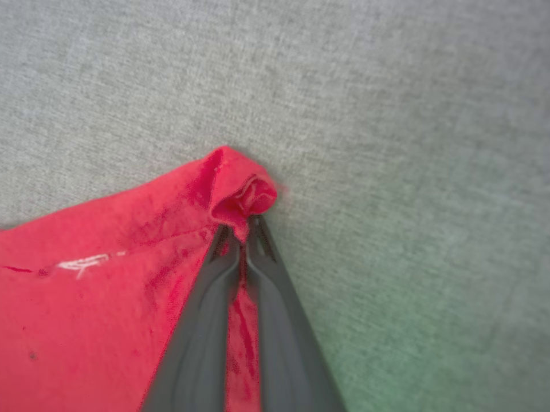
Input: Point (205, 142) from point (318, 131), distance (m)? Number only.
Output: 0.036
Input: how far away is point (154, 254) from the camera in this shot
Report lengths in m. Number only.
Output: 0.093
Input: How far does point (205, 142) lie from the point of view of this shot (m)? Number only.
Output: 0.090
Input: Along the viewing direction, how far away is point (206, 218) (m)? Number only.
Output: 0.092
